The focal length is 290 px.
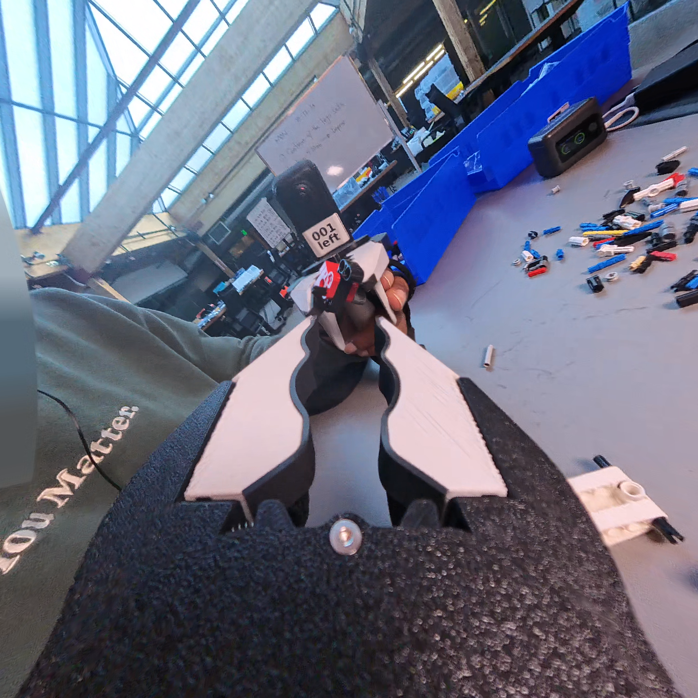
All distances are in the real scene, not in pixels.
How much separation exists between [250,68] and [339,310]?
567.4 centimetres

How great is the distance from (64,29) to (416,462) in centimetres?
697.8

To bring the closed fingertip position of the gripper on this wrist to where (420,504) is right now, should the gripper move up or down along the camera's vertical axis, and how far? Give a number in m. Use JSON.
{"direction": "down", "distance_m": 0.046}

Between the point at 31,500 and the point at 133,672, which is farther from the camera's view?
the point at 31,500

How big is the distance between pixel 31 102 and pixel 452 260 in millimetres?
6621

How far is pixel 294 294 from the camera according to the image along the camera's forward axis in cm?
21.7

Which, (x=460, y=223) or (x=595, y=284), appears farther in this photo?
(x=460, y=223)

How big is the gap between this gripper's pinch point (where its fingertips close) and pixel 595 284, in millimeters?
207

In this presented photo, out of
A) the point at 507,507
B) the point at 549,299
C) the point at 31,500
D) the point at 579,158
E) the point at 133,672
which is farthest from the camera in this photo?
the point at 579,158

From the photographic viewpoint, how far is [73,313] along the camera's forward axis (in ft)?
1.052

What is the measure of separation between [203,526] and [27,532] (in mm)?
206

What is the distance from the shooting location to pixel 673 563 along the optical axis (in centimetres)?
11.3

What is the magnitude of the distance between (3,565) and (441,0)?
6162 mm

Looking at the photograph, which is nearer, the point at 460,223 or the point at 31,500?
the point at 31,500

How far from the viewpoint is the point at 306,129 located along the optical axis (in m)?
2.148

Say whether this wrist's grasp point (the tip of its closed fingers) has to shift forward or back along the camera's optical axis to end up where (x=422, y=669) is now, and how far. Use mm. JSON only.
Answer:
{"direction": "back", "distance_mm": 114}

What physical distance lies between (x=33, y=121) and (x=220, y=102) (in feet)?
8.618

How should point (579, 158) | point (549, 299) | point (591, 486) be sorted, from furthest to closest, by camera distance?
point (579, 158) > point (549, 299) > point (591, 486)

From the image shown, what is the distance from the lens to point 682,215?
227 millimetres

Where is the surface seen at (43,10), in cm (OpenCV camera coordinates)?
(-382.9, -424.9, 367.4)

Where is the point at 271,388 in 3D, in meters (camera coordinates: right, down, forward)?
(-0.024, 0.012, 0.091)

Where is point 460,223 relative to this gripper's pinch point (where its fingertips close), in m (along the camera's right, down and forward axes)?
(0.203, -0.216, 0.384)

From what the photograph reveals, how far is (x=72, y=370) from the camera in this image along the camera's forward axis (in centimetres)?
26.9

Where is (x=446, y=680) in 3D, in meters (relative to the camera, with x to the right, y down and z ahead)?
(0.013, 0.043, 0.038)

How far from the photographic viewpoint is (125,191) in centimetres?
452.3

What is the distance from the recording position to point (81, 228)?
15.192ft

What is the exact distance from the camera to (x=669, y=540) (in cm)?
11.4
